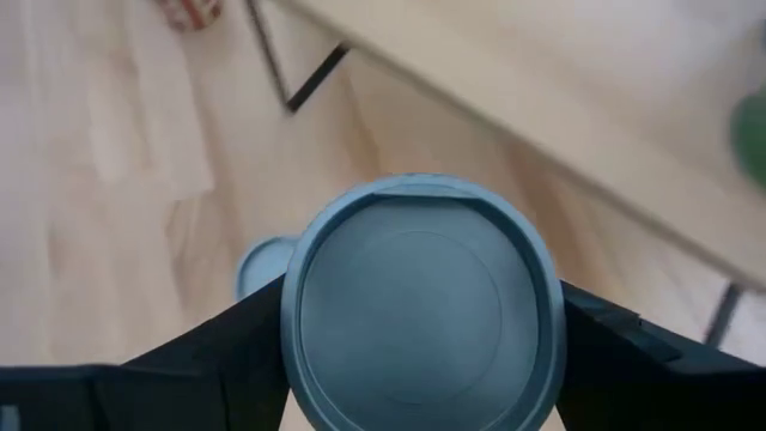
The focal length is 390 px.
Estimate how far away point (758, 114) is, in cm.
18.4
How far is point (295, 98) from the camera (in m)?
0.350
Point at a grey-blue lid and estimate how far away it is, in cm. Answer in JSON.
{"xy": [424, 343], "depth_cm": 8.4}
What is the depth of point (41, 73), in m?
0.354
